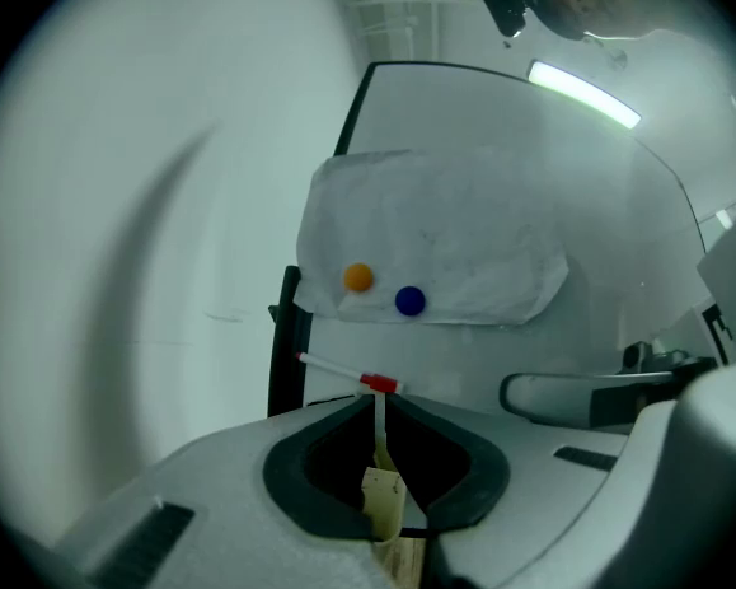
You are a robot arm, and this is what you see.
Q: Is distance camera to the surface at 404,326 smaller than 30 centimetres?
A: Yes
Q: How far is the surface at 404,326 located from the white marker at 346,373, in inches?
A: 3.0 inches
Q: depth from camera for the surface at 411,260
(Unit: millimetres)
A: 195 millimetres
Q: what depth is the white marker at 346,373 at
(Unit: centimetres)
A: 18.7 centimetres
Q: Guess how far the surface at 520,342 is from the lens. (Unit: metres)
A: 0.165 metres
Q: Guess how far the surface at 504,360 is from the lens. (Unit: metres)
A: 0.165 metres
